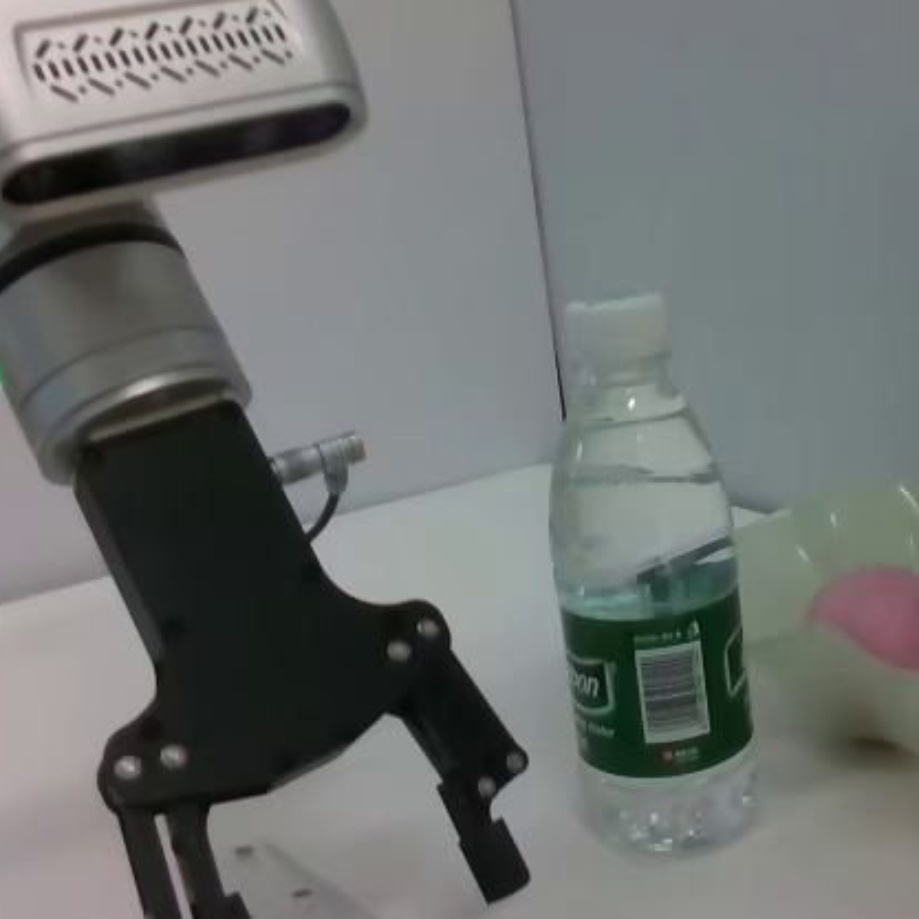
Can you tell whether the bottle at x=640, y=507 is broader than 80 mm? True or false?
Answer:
false
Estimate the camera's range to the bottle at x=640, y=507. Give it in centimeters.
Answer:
It's 41.1 cm away.
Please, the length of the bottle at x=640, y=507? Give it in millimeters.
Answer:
Probably 180 mm.
